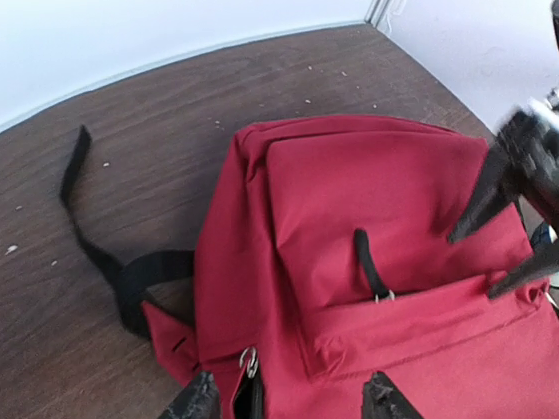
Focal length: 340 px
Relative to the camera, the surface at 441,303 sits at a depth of 20.6 centimeters.
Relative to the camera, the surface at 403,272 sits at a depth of 22.4 centimeters.
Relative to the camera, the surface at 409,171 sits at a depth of 25.8 centimeters.
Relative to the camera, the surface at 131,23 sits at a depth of 38.1 centimeters.
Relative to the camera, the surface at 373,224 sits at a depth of 23.1 centimeters.
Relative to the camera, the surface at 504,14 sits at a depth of 46.6 centimeters.
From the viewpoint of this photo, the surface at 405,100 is 52.2 centimeters away.
